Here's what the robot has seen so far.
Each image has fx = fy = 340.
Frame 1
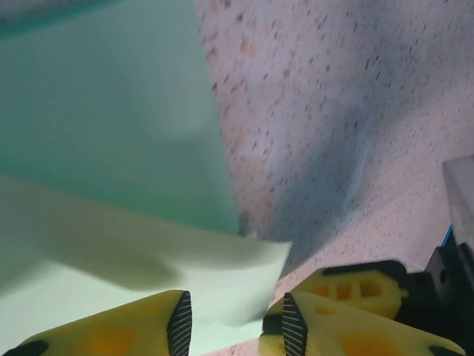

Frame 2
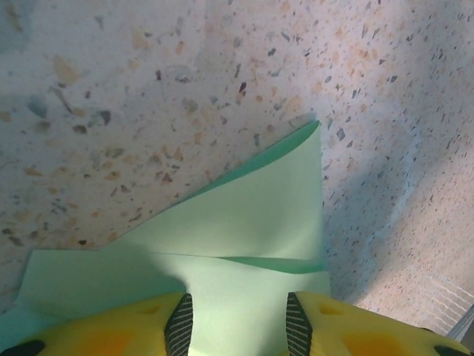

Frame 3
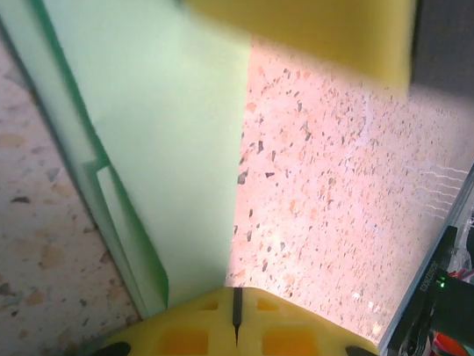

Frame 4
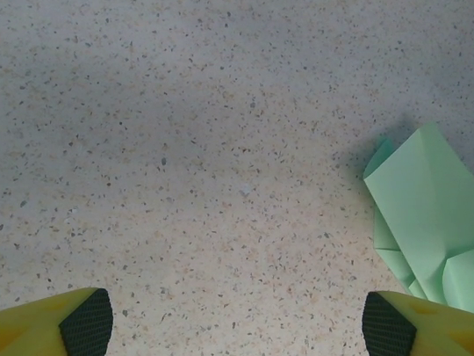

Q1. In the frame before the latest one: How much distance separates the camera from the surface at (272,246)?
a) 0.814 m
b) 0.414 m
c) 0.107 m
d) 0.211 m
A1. c

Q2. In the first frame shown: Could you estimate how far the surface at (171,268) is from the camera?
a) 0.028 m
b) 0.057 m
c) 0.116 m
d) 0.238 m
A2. c

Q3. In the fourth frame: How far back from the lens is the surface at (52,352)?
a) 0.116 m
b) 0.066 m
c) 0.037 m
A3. b

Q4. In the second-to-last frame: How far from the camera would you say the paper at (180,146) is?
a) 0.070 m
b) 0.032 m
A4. a

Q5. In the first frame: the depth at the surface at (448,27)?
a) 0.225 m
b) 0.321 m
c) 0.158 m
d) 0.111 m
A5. a

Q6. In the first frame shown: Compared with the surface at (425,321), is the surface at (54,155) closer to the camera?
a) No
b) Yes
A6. b

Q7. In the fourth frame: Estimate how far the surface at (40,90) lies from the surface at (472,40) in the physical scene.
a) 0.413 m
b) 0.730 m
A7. a

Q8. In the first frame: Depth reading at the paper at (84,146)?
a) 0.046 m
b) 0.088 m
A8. b

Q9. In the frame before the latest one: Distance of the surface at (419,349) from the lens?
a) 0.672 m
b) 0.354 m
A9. b

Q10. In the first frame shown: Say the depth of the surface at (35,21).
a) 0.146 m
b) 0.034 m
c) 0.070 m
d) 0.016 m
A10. c

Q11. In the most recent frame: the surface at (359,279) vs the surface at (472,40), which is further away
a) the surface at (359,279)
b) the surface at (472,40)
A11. b

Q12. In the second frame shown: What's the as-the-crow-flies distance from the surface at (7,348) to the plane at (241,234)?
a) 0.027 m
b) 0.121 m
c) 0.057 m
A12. c

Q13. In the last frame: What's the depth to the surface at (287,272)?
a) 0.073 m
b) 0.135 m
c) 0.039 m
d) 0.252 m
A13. d

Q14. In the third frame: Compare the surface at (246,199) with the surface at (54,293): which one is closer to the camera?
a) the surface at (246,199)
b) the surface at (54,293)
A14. b

